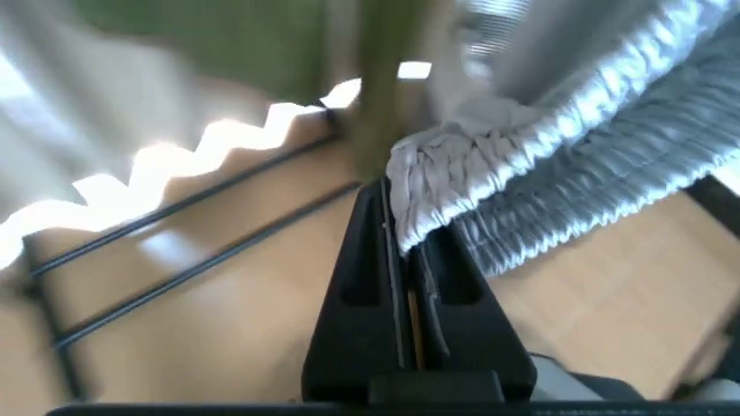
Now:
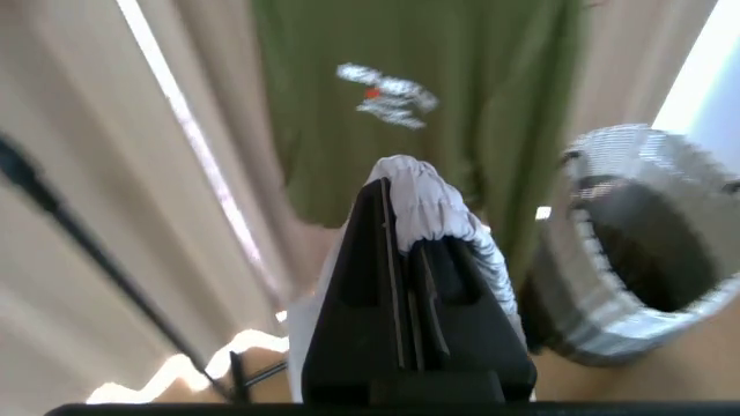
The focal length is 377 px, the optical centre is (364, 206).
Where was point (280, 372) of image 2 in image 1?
[93, 250]
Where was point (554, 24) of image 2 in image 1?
out of view
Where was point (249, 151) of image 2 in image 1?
out of view
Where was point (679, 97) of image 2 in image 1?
out of view
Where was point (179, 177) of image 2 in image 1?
out of view
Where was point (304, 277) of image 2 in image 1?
[111, 123]
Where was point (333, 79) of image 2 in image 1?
out of view
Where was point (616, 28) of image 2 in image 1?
out of view
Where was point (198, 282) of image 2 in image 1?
out of view
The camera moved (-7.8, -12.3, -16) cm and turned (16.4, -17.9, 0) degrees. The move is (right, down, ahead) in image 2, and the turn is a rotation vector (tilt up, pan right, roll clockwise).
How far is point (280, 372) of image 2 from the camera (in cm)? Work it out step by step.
Match in image 1: (93, 250)
Lens distortion: small
Corrected for the turn = (93, 250) rotated by (-16.4, 17.9, 0) degrees = (231, 351)
Disparity in x = 231 - 280 = -49 px
Pixels from centre = 231 - 364 = -133 px
Depth = (focal length * move right - pixels from centre * move ahead) / disparity = (377 * (-7.8) - (-133) * (-16)) / (-49) = (-2940.6 - 2128) / (-49) = -5068.6 / (-49) = 103.4 cm
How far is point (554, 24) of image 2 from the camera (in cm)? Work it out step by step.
Match in image 1: out of view, so can't triangulate
Estimated depth ≈ 35.6 cm
